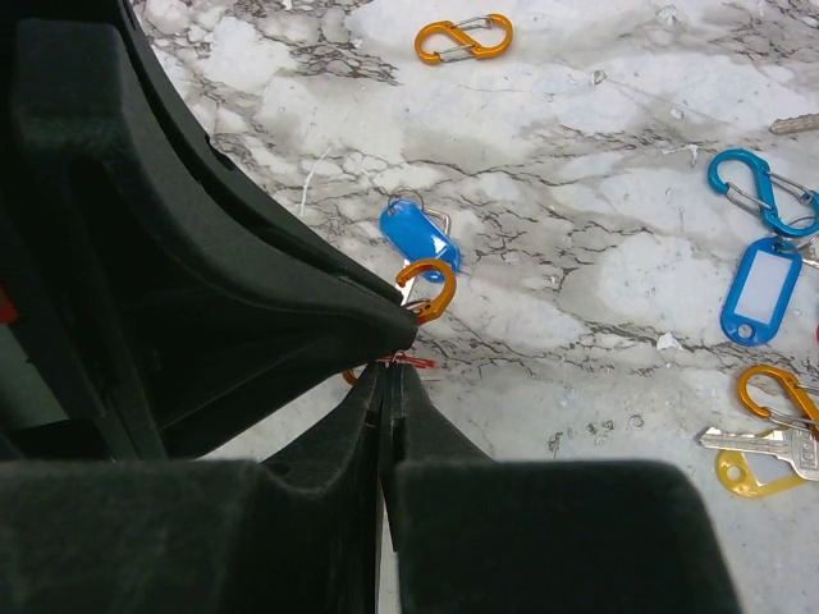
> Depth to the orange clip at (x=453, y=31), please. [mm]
The orange clip at (x=453, y=31) sits about 263mm away.
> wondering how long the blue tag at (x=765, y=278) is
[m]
0.048m.
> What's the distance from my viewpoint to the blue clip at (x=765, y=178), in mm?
I'd estimate 218mm.
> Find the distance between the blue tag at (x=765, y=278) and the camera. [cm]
21.3cm from the camera.
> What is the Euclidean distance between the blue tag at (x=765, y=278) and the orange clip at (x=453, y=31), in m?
It's about 0.192m.
